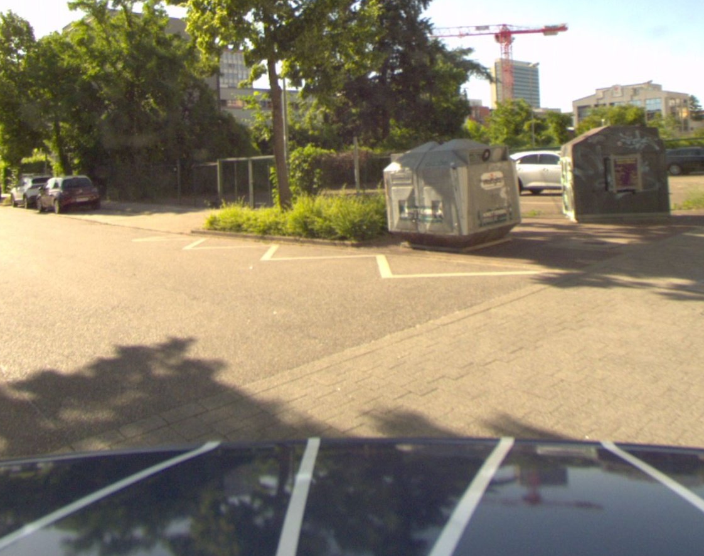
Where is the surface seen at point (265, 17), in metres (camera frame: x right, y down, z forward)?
(-1.77, -5.18, 10.66)

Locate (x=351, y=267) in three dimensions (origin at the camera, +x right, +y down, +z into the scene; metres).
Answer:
(-0.05, -0.18, 8.55)

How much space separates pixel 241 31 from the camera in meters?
9.93

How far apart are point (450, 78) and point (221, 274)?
42.5 m

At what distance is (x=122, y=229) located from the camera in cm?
1642

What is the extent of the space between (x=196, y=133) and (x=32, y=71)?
359 inches

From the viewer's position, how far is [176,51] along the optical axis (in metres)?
28.3

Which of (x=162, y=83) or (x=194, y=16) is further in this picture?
(x=162, y=83)

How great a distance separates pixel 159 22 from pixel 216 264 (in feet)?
84.8

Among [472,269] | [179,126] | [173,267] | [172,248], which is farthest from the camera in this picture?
[179,126]

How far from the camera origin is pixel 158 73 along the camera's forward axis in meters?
25.7

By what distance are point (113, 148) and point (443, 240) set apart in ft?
79.7

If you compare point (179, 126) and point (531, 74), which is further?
point (531, 74)

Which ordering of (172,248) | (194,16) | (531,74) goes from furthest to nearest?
(531,74) > (172,248) > (194,16)

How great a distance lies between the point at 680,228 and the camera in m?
10.6

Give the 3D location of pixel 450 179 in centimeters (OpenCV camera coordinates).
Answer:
(135, -138, 800)

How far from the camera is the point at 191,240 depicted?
1338cm

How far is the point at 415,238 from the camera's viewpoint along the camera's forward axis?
876 centimetres

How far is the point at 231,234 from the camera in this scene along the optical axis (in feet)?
41.8

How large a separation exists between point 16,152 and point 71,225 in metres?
12.8

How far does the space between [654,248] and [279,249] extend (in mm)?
6180

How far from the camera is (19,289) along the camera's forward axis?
803cm

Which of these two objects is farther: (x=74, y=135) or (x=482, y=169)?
(x=74, y=135)
